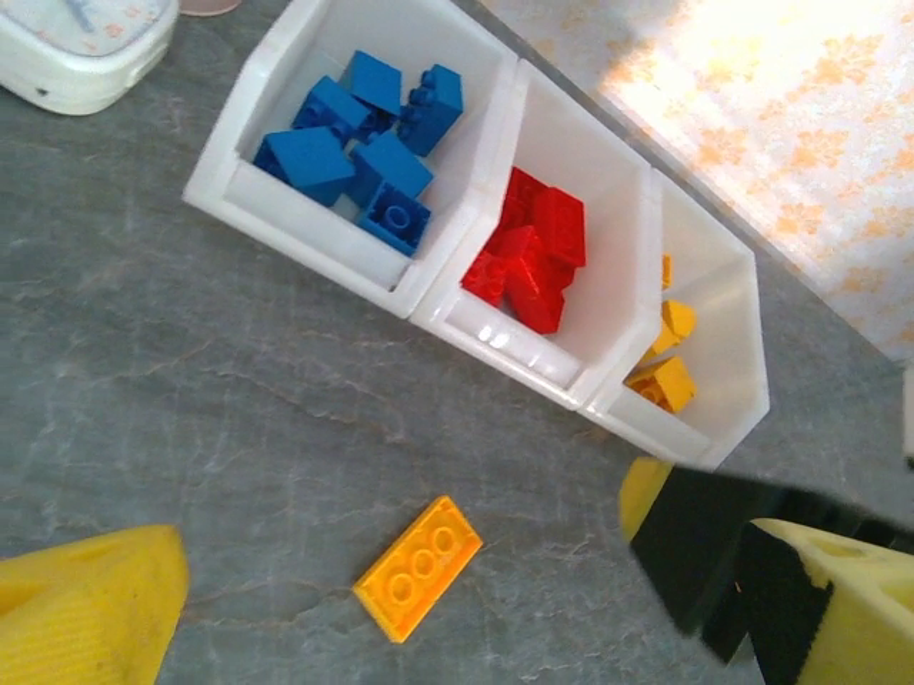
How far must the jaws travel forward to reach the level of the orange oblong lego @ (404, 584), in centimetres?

about 11.6 centimetres

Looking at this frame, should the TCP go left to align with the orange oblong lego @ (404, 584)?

yes

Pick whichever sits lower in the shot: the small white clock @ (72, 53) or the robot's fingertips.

the robot's fingertips

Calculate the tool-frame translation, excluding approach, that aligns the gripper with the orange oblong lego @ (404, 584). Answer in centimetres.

2.4 centimetres left and 14.2 centimetres down

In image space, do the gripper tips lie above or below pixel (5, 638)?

above

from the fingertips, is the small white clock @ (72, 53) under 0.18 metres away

no

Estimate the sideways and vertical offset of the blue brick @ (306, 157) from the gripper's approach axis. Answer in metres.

0.078 metres left and 0.033 metres up

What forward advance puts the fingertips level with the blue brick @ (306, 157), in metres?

about 0.228 metres

